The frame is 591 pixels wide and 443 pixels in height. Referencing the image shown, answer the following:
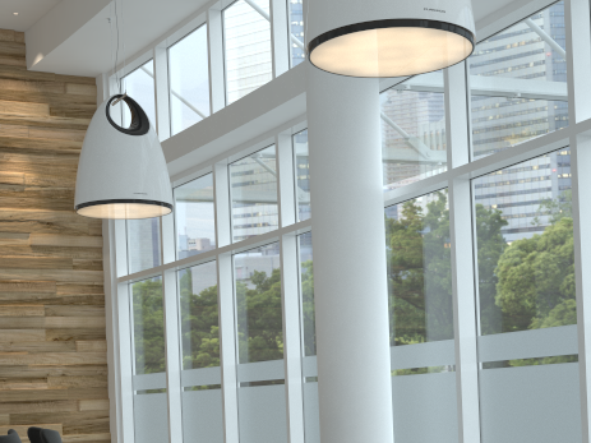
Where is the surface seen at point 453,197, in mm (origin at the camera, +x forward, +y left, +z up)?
(9548, -1320, 196)

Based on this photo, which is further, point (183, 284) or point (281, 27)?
point (183, 284)

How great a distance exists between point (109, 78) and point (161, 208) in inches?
273

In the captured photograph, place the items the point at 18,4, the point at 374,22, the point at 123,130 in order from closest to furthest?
the point at 374,22 < the point at 123,130 < the point at 18,4

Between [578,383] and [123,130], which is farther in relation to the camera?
[123,130]

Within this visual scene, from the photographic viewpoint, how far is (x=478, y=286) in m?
9.45

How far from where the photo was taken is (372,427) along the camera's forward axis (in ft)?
31.8

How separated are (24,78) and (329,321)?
27.5ft

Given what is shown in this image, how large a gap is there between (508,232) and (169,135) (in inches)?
285

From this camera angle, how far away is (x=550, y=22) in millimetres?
8775

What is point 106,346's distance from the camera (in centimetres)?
1641

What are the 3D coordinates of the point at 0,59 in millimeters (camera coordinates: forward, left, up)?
(16491, 4114, 2219)

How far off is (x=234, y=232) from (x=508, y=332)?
535 cm

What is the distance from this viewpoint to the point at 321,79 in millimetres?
10206

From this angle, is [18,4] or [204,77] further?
[18,4]

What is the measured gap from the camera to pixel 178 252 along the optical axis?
15.1 m

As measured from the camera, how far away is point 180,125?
15.1 meters

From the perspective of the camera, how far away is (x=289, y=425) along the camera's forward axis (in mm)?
12030

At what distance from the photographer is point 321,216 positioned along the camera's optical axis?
396 inches

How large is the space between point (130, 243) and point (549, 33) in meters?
8.88

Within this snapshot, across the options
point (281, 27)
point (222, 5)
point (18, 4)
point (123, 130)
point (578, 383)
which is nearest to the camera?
point (578, 383)

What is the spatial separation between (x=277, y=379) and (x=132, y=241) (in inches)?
178

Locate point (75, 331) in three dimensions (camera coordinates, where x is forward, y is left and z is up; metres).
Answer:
(16.28, 3.15, -1.57)
